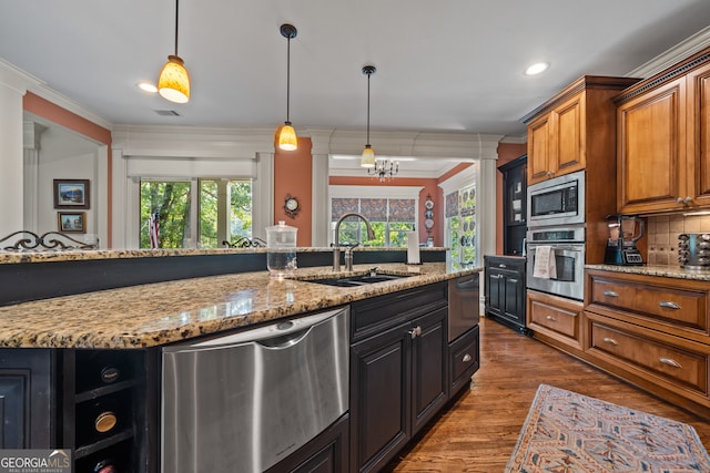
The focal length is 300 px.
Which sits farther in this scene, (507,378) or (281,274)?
(507,378)

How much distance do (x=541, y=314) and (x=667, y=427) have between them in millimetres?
1313

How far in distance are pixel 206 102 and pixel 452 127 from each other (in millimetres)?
3096

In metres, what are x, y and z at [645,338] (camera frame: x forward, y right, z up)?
(2.04, 1.98, -0.70)

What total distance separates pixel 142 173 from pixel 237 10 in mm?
3122

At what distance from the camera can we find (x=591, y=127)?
98.6 inches

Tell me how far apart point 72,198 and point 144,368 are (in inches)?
190

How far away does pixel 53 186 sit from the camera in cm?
407

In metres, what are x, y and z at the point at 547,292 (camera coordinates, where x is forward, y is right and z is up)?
(2.91, 1.88, -0.55)

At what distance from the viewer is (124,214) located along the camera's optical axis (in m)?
4.13

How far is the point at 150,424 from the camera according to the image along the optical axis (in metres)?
0.68

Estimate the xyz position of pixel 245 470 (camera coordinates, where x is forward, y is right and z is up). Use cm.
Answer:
(82, -30, -64)

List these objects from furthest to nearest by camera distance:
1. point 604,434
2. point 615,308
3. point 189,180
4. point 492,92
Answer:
point 189,180, point 492,92, point 615,308, point 604,434

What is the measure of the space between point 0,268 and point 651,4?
3.52 m

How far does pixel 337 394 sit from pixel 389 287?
47 centimetres

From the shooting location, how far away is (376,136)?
14.0ft

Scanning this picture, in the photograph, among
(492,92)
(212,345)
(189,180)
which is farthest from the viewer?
(189,180)

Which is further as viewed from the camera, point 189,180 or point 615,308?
point 189,180

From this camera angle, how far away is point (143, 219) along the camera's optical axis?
4.27 meters

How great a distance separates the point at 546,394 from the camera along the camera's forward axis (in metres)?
2.06

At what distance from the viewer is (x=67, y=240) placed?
4164mm

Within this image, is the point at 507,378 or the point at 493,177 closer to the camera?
the point at 507,378

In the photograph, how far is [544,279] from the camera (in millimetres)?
2924
